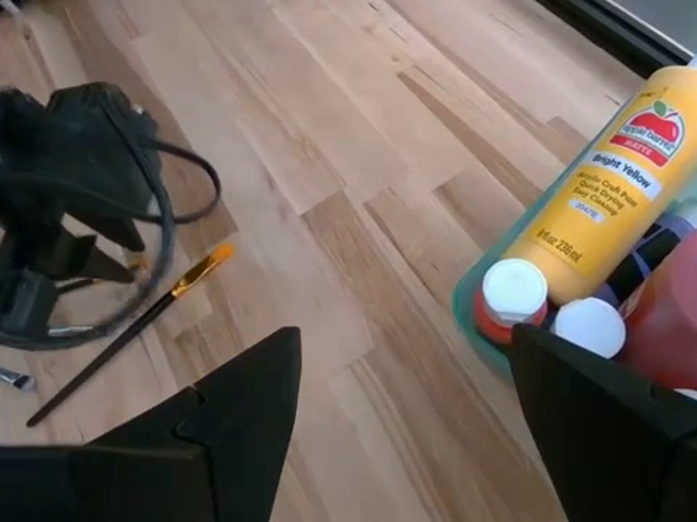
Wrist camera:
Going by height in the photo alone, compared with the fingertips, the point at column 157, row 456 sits lower.
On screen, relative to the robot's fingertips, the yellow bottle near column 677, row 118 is higher.
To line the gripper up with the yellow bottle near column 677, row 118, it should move 140 millimeters to the right and 41 millimeters up.
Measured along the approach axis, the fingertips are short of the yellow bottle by 144 millimeters.
